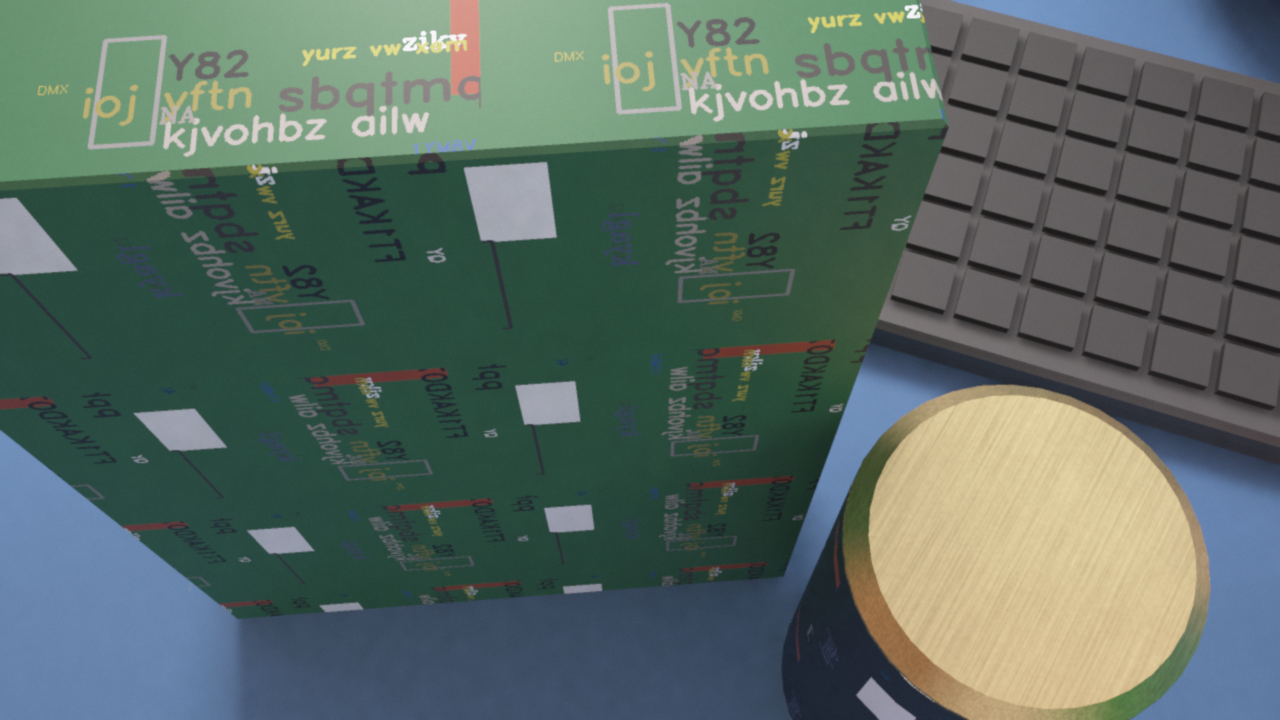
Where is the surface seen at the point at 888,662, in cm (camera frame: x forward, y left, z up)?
(21.4, -4.4, -5.3)

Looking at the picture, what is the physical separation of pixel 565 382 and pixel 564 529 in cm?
8.2

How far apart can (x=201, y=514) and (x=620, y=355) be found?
11.0 centimetres

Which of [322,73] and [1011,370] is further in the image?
[1011,370]

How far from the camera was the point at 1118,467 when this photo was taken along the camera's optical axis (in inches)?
8.82

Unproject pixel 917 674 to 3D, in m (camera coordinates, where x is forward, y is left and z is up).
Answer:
(0.211, -0.048, -0.054)

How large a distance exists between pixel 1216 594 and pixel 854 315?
0.658 ft

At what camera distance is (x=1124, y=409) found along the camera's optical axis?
13.92 inches

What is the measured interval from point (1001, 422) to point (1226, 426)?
15.3cm

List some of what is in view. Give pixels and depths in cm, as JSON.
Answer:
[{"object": "can", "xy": [1001, 571], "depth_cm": 21.6}]

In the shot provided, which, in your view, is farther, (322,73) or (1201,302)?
(1201,302)

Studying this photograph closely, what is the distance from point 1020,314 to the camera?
360 millimetres

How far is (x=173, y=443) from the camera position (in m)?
0.224

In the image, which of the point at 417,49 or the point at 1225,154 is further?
the point at 1225,154

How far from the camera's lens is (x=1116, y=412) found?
1.170ft

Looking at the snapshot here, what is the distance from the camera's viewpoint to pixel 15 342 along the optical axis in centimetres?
18.5

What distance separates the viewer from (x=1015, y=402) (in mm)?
230

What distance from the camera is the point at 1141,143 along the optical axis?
0.382 metres
